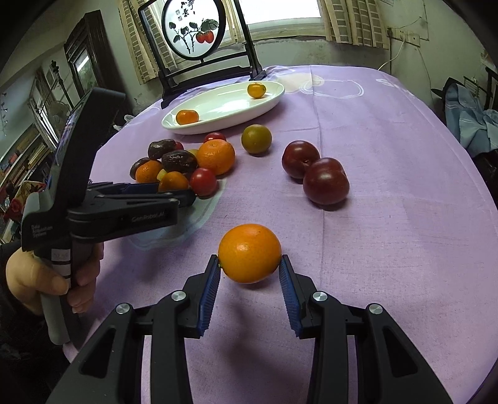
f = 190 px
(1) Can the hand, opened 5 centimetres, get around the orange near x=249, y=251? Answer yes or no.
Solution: yes
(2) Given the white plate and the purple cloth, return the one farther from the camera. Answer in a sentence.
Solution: The white plate is more distant.
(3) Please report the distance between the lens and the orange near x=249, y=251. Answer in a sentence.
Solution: It's roughly 10.3 centimetres from the lens.
